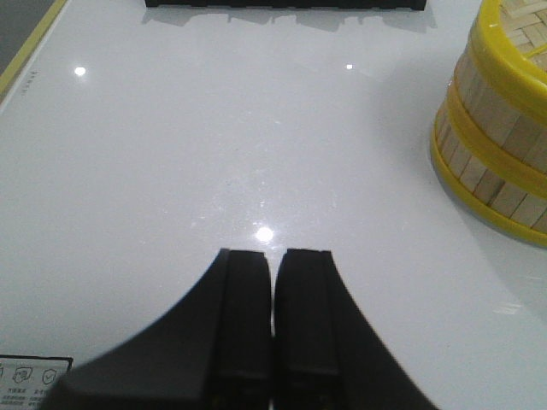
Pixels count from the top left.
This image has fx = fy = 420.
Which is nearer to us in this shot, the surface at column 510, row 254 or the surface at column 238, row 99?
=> The surface at column 510, row 254.
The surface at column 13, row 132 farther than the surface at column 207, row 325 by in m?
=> 0.383 metres.
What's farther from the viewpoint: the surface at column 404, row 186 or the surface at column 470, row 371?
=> The surface at column 404, row 186.
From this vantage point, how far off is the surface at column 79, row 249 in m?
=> 0.368 metres.
